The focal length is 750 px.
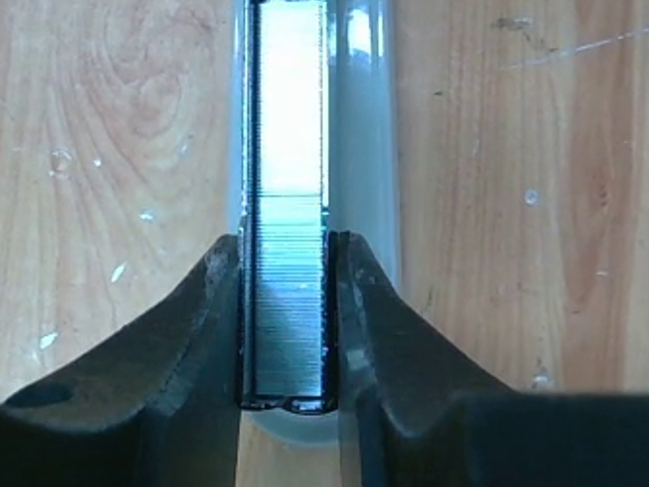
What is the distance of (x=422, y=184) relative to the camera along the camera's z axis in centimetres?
16.7

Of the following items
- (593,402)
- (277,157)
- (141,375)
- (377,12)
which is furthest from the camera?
(377,12)

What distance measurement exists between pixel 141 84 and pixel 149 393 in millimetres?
106

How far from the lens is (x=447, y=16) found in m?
0.166

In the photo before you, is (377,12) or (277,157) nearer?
(277,157)

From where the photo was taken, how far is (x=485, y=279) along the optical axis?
0.168 m

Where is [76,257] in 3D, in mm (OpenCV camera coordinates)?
(-55, 3, 168)

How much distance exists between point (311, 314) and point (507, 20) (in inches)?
3.30

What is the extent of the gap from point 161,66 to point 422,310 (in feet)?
0.261

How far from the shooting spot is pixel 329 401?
0.126 meters

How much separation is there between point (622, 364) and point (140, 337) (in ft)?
0.379

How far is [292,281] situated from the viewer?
0.431 ft

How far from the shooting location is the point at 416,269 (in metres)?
0.168

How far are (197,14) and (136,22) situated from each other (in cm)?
1.4

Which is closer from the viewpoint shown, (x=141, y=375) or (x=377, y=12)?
(x=141, y=375)

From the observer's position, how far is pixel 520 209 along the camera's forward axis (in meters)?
0.167

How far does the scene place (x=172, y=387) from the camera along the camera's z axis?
0.255ft

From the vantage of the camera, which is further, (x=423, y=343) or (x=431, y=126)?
(x=431, y=126)

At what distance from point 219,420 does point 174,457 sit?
3.1cm

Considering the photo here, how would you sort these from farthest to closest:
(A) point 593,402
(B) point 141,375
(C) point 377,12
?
(C) point 377,12
(B) point 141,375
(A) point 593,402

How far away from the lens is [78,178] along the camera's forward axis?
167 mm

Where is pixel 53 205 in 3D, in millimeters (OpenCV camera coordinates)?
(-60, -9, 167)

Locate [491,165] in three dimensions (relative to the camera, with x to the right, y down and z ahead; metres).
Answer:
(0.037, -0.018, 0.167)
